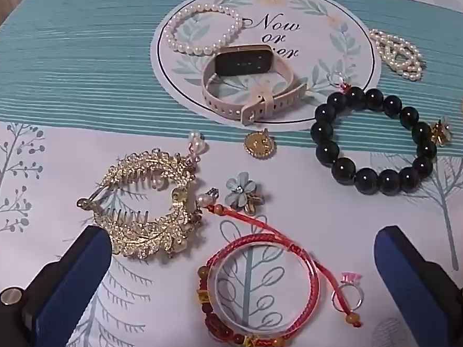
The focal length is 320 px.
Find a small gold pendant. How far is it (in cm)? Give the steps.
Position in the image: (261, 144)
Endpoints: (244, 148), (275, 142)
Size in pixels = √((275 − 244)² + (148 − 142)²) = 32 px
Physical size ≈ 2.1 cm
Depth = focal length × physical size / size in pixels = 320 × 2.1 / 32 = 21.0 cm
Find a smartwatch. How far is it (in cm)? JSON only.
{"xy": [249, 85], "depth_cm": 24.1}
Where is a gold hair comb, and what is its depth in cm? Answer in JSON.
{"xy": [142, 206], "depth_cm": 18.2}
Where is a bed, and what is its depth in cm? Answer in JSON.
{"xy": [8, 64], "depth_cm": 26.0}
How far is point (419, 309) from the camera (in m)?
0.070
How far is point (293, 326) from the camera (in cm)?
13.9
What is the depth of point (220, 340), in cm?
13.8
